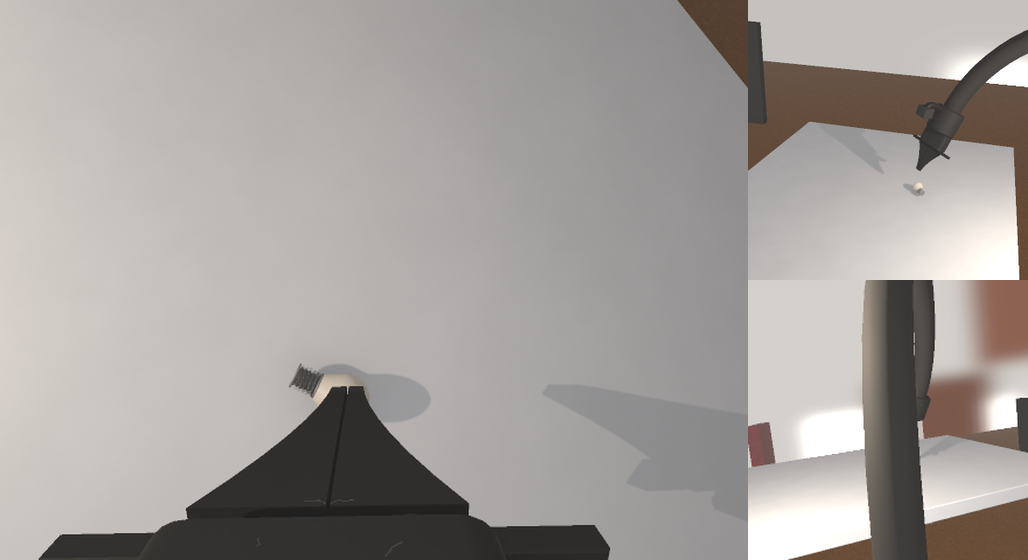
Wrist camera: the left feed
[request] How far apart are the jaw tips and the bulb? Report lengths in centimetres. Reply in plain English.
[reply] Around 5 cm to the bulb.
